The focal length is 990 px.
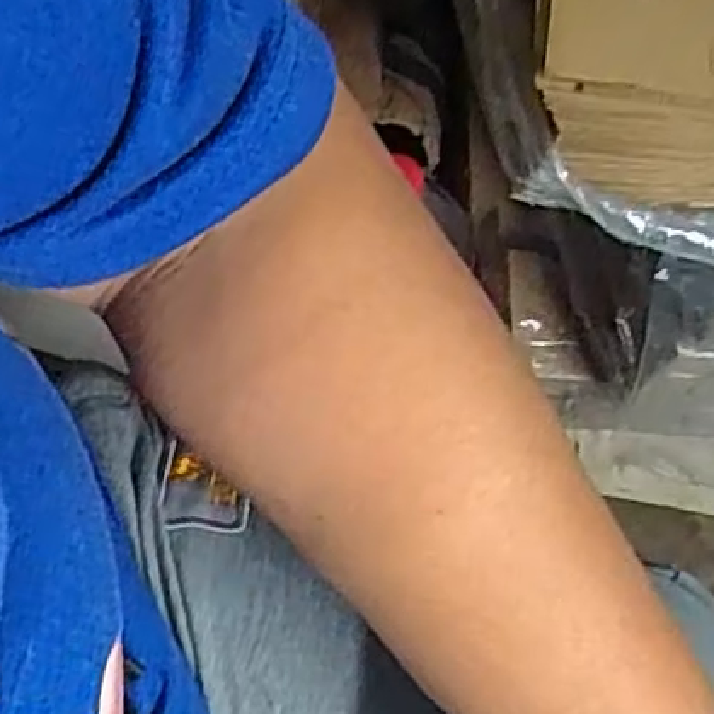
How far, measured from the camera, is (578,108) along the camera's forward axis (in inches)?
14.42

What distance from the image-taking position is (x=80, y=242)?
200 mm

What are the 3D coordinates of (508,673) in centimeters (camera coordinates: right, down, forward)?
(3.4, 7.2, 22.3)

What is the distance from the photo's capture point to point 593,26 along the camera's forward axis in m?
0.36

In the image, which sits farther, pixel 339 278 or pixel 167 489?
pixel 167 489

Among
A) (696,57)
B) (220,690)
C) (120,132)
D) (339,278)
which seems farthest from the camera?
(696,57)

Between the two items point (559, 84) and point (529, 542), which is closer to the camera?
point (529, 542)

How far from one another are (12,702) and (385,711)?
0.16 metres

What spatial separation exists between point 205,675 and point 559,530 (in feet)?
0.46

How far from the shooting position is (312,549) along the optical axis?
23.3 centimetres

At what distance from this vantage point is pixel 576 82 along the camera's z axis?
1.185 feet

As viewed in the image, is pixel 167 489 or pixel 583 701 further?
pixel 167 489

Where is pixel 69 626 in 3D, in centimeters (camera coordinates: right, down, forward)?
(-6.0, 5.6, 20.7)

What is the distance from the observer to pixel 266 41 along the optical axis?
0.20m

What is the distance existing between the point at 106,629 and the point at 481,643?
8.4 centimetres

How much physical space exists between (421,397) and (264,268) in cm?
4.4

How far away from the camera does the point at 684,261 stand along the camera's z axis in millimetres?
388

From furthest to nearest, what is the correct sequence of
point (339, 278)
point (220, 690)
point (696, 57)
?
point (696, 57), point (220, 690), point (339, 278)

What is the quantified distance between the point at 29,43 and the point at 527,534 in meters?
0.14

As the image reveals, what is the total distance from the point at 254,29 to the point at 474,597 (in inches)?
5.13

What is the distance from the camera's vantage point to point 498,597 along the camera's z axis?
0.718ft

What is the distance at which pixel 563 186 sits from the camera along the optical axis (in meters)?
0.38

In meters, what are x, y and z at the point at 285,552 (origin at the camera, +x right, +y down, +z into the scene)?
(-0.023, 0.064, 0.325)
